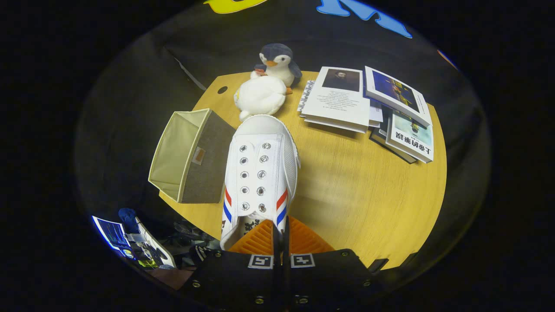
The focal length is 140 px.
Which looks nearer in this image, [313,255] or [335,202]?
[313,255]

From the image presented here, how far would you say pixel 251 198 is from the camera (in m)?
0.128

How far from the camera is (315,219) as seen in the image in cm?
33.6

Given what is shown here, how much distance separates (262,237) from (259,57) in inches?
29.45

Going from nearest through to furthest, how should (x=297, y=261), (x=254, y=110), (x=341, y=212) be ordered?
(x=297, y=261) → (x=341, y=212) → (x=254, y=110)

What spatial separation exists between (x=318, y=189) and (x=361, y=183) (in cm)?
12.0

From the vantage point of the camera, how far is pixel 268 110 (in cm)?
38.7

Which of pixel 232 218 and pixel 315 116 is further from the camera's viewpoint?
pixel 315 116

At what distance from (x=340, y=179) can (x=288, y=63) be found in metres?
0.414

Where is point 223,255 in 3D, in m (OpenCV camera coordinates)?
(-0.036, 0.066, 0.062)

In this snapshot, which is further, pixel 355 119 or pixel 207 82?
pixel 207 82

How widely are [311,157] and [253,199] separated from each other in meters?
0.283

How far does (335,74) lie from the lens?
0.356 m

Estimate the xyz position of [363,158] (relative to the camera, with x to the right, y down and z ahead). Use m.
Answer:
(0.222, -0.009, 0.346)

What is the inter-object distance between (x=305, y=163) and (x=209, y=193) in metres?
0.285

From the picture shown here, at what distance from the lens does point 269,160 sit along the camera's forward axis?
0.135 metres

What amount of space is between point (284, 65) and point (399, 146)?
417 millimetres

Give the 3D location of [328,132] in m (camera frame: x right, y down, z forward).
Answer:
(0.135, -0.098, 0.392)

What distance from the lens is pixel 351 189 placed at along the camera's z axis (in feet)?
1.097

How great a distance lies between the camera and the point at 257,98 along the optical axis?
36.4 cm

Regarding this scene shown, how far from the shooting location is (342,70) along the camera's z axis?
0.353m

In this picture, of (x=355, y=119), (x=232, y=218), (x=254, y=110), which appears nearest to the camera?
(x=232, y=218)

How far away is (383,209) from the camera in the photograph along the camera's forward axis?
0.964 feet
